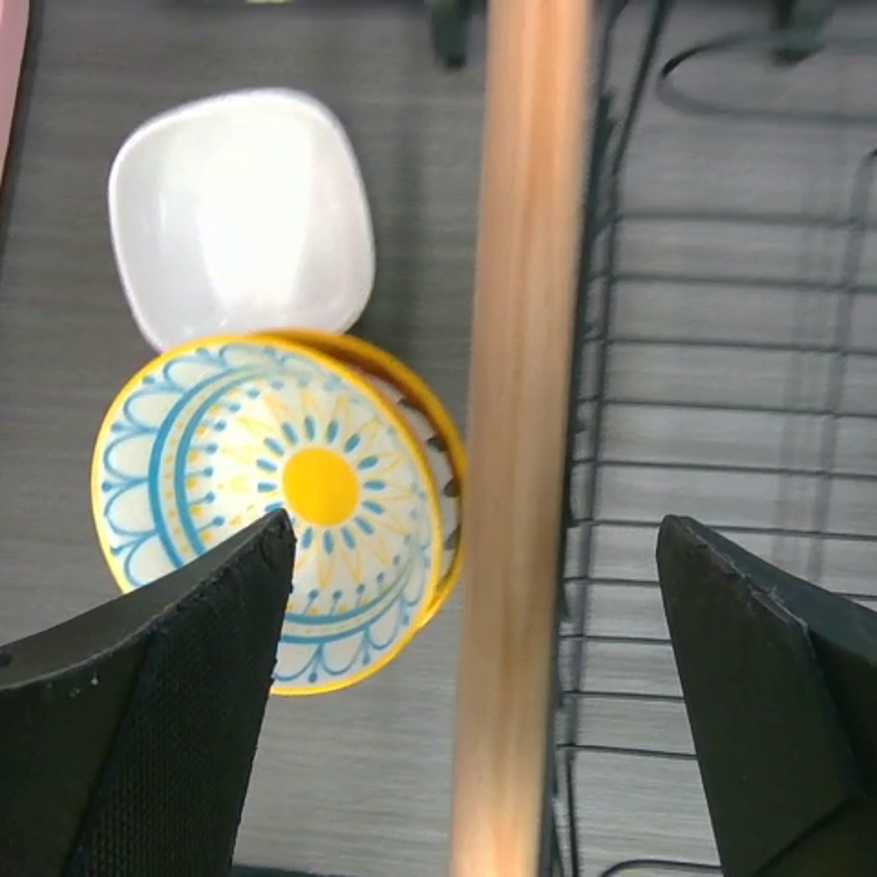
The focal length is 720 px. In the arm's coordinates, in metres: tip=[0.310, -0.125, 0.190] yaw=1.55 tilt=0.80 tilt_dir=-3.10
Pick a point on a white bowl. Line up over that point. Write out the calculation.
White bowl: at (242, 211)
Spot straight below the gripper: (482, 530)
Gap right in the image ≈ -0.114 m
Gap up in the image ≈ 0.106 m
Image right, in the arm's axes = (cos(yaw), sin(yaw)) = (cos(1.55), sin(1.55)) = (0.021, 1.000)
Image up, in the arm's axes = (-sin(yaw), cos(yaw)) = (-1.000, 0.021)
Move = gap right × image right + gap up × image up = -0.114 × (0.021, 1.000) + 0.106 × (-1.000, 0.021) = (-0.108, -0.112) m
Target = tip + move = (0.310, -0.125) + (-0.108, -0.112) = (0.202, -0.237) m
Length of the move = √((-0.108)² + (-0.112)²) = 0.156 m
Lined up to begin with (within 0.02 m)? 0.156 ≥ 0.02, so no
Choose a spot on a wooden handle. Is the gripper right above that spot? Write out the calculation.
Wooden handle: at (516, 366)
Spot straight below the gripper: (482, 530)
Gap right in the image ≈ 0.008 m
Gap up in the image ≈ 0.033 m
Image right, in the arm's axes = (cos(yaw), sin(yaw)) = (cos(1.55), sin(1.55)) = (0.021, 1.000)
Image up, in the arm's axes = (-sin(yaw), cos(yaw)) = (-1.000, 0.021)
Move = gap right × image right + gap up × image up = 0.008 × (0.021, 1.000) + 0.033 × (-1.000, 0.021) = (-0.033, 0.009) m
Target = tip + move = (0.310, -0.125) + (-0.033, 0.009) = (0.277, -0.116) m
Length of the move = √((-0.033)² + 0.009²) = 0.034 m
Lined up (within 0.02 m)? 0.034 ≥ 0.02, so no
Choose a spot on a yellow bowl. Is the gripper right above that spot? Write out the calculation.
Yellow bowl: at (324, 485)
Spot straight below the gripper: (482, 530)
Gap right in the image ≈ -0.068 m
Gap up in the image ≈ -0.006 m (measured parallel to the ground, though from here the point appears above the landing spot)
Image right, in the arm's axes = (cos(yaw), sin(yaw)) = (cos(1.55), sin(1.55)) = (0.021, 1.000)
Image up, in the arm's axes = (-sin(yaw), cos(yaw)) = (-1.000, 0.021)
Move = gap right × image right + gap up × image up = -0.068 × (0.021, 1.000) + (-0.006) × (-1.000, 0.021) = (0.005, -0.068) m
Target = tip + move = (0.310, -0.125) + (0.005, -0.068) = (0.315, -0.193) m
Length of the move = √(0.005² + (-0.068)²) = 0.068 m
Lined up (within 0.02 m)? 0.068 ≥ 0.02, so no
